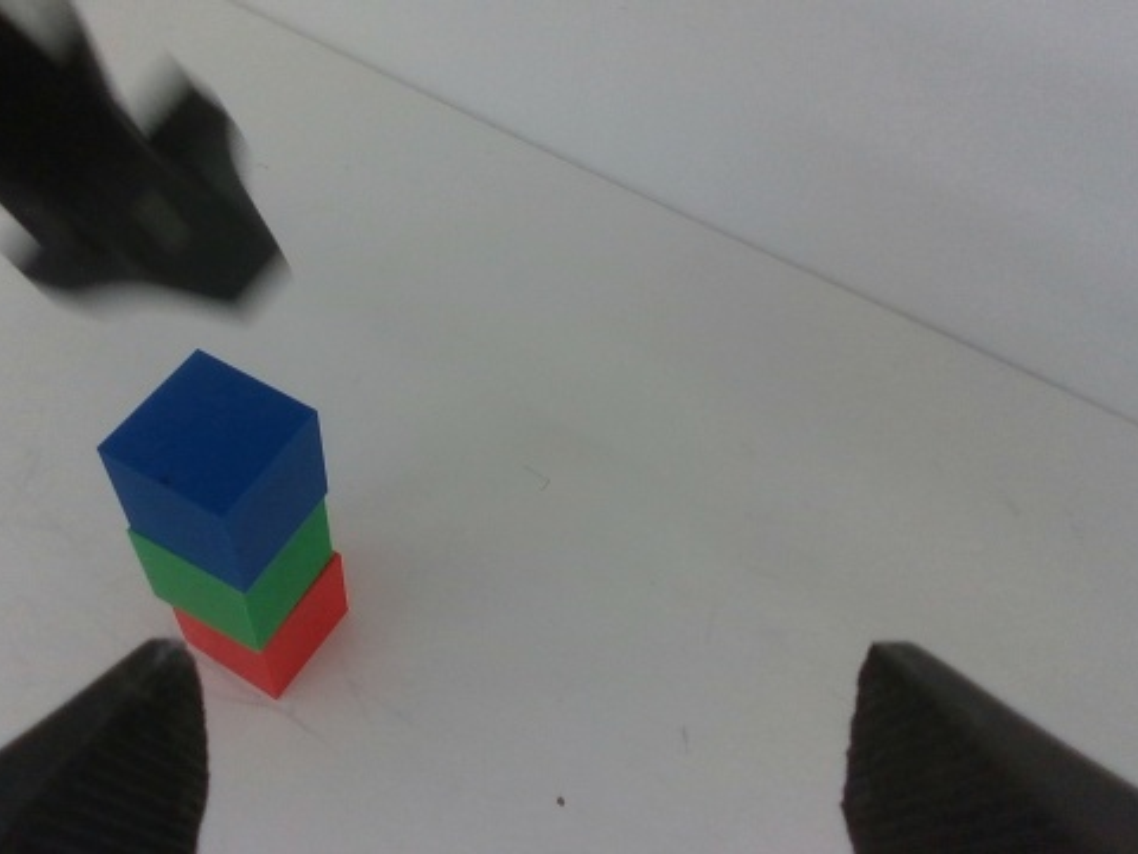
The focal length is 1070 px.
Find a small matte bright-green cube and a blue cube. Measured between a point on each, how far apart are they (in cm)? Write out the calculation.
Small matte bright-green cube: pixel (243, 613), depth: about 38.8 cm
Blue cube: pixel (216, 449), depth: about 35.0 cm
Difference in the image plane: about 6.0 cm
Depth difference = 38.8 - 35.0 = 3.8 cm
Total distance = sqrt(difference in the image plane^2 + depth difference^2) = sqrt(6.0^2 + 3.8^2) = 7.1 cm
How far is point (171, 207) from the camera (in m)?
0.208
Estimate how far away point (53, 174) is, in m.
0.209
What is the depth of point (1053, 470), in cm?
54.3
